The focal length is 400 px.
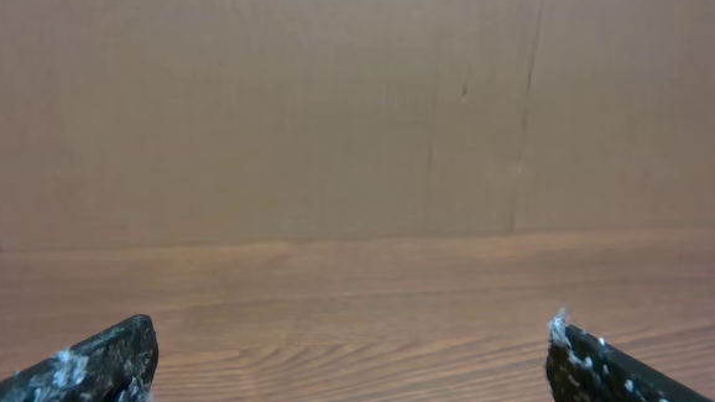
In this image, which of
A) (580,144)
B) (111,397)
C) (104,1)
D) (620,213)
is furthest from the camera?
(620,213)

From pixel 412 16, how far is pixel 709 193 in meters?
0.594

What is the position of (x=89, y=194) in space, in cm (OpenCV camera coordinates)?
(-40.7, -1.0, 60.8)

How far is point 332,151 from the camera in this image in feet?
2.006

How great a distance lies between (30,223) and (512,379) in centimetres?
70.6

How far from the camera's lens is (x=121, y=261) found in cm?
58.8

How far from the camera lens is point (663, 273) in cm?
53.7

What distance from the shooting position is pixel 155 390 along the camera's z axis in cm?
36.0

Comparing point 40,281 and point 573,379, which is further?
point 40,281

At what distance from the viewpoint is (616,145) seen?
63.9 centimetres

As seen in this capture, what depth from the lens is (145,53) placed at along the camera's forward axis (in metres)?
0.549

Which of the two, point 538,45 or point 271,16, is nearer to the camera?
point 271,16

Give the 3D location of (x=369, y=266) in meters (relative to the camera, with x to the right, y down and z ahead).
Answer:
(0.017, 0.092, 0.568)

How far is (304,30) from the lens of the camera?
1.815 ft

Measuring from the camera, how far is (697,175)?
66.7 cm

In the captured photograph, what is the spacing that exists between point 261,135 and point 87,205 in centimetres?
29.3

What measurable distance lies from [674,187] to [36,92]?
100.1 cm

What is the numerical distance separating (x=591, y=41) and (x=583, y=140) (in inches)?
5.82

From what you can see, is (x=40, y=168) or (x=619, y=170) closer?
(x=40, y=168)

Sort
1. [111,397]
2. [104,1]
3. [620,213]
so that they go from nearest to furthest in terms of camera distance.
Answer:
[111,397], [104,1], [620,213]

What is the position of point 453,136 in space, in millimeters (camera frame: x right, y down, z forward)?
(147, -99, 617)

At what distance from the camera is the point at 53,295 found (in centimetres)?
50.5

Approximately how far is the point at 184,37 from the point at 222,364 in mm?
426
